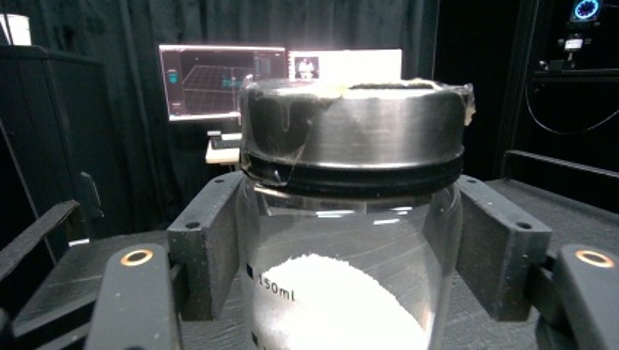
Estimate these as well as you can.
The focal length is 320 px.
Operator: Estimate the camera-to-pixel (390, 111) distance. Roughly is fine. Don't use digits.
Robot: Six centimetres
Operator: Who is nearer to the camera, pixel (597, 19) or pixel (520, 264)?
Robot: Pixel (520, 264)
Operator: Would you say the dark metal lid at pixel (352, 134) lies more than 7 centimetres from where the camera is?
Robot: No
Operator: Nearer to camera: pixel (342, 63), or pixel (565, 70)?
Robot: Pixel (565, 70)
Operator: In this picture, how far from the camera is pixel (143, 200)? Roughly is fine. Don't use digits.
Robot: Two hundred five centimetres
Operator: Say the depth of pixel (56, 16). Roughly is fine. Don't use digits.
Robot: One hundred seventy-one centimetres
